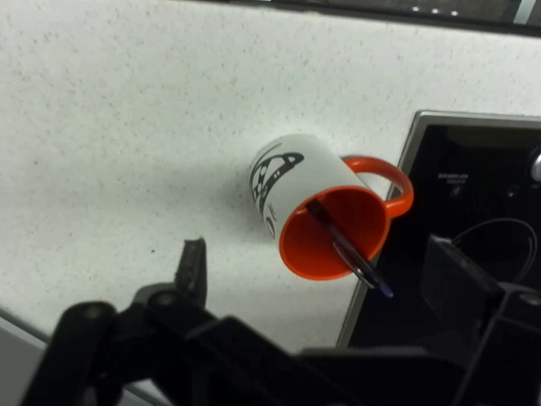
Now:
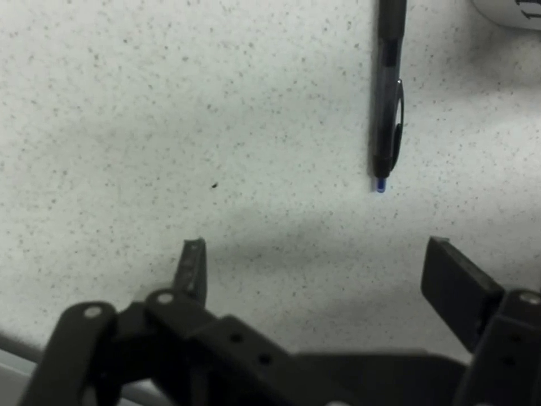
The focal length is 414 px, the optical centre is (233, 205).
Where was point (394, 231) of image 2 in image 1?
[253, 287]
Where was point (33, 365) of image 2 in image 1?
[27, 334]
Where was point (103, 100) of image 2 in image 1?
[100, 203]
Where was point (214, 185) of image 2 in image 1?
[152, 250]
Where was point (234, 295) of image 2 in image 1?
hidden
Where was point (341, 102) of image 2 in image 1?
[229, 220]
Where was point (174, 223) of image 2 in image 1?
[126, 267]
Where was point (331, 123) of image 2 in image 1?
[223, 229]
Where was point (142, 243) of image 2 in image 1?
[105, 274]
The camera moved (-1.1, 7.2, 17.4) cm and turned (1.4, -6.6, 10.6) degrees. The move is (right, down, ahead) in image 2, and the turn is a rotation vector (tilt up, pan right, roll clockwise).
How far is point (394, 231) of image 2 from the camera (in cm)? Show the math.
In image 1: (253, 287)
Lens distortion: small
With the camera's turn undone = (253, 287) rotated by (-1.4, 6.6, -10.6) degrees = (317, 289)
Parallax in x = 317 − 394 = -77 px
Pixels from centre = 317 − 233 = 84 px
Depth = (focal length × move right − pixels from centre × move ahead) ÷ parallax = (414 × (-1.1) − 84 × 17.4) ÷ (-77) = (-455.4 − 1461.6) ÷ (-77) = -1917 ÷ (-77) = 24.9 cm
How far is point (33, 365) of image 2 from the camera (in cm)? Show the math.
In image 1: (27, 334)
Lens distortion: small
With the camera's turn undone = (27, 334) rotated by (-1.4, 6.6, -10.6) degrees = (108, 369)
Parallax in x = 108 − 33 = 75 px
Pixels from centre = 108 − 233 = -125 px
Depth = (focal length × move right − pixels from centre × move ahead) ÷ parallax = (414 × (-1.1) − (-125) × 17.4) ÷ 75 = (-455.4 − (-2175)) ÷ 75 = 1719.6 ÷ 75 = 22.9 cm
